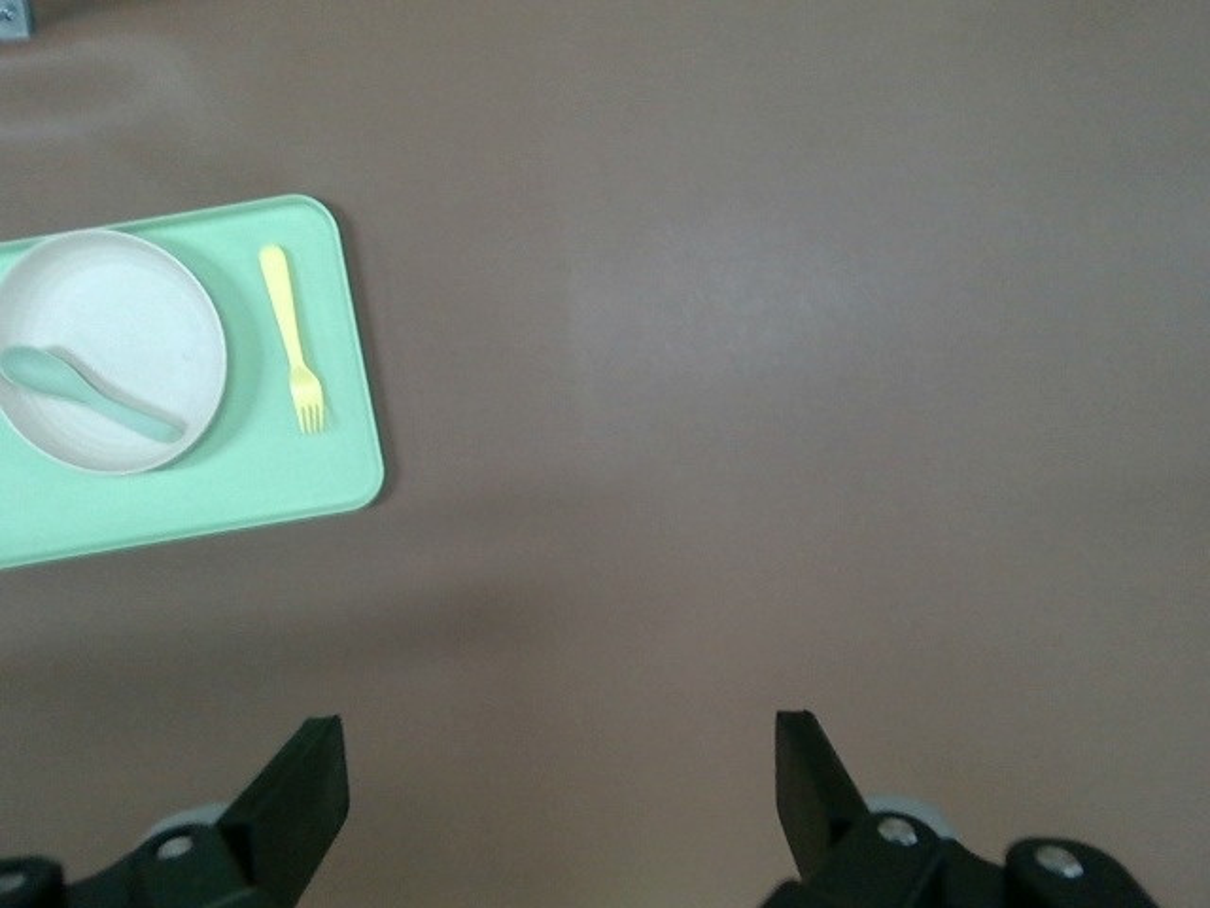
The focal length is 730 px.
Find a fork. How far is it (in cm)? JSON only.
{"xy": [305, 386], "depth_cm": 61.5}
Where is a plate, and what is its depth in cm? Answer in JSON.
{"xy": [99, 297], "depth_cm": 60.7}
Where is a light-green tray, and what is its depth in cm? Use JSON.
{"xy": [254, 471], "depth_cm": 62.5}
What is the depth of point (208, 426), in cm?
62.1
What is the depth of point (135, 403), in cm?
61.7
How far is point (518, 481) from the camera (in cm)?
63.0
